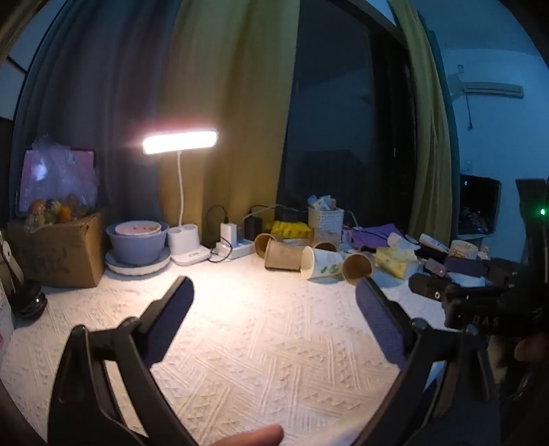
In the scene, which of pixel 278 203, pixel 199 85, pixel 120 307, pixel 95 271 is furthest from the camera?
pixel 278 203

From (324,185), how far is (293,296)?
83.2cm

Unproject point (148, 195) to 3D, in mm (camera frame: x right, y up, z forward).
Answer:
(-328, 71, 482)

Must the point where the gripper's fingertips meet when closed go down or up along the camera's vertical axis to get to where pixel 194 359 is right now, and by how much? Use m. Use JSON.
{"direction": "down", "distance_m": 0.138}

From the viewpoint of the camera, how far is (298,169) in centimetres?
103.8

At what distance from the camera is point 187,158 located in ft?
1.572

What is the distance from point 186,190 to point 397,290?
56.3cm

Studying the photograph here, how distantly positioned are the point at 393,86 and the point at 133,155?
1.473 meters

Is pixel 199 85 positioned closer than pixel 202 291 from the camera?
No

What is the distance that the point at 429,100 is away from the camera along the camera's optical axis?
86.0cm

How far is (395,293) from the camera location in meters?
0.377

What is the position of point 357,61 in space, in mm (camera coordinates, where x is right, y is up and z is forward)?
(585, 1122, 1055)

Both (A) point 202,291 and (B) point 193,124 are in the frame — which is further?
(B) point 193,124

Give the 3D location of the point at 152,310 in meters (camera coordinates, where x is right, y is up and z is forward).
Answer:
(-0.052, -0.038, 0.075)

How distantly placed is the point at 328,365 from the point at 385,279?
302mm

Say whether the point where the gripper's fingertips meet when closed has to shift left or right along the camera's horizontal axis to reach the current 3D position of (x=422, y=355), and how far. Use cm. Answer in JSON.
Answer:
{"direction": "right", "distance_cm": 5.2}

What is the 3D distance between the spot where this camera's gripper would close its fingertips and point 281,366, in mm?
170

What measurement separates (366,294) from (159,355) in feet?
0.337

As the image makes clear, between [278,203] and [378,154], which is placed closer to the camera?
[278,203]

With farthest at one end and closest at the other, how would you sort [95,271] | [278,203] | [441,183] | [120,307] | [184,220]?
[441,183] > [278,203] > [184,220] > [95,271] > [120,307]

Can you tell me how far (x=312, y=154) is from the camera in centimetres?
106.3

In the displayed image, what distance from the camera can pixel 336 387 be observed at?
18.1 cm

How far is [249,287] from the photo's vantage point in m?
0.415

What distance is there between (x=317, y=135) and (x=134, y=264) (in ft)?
3.397

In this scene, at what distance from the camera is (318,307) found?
13.90 inches

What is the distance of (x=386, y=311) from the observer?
0.076 meters

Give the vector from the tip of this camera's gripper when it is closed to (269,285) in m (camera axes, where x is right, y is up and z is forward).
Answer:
(-0.008, -0.096, 0.295)
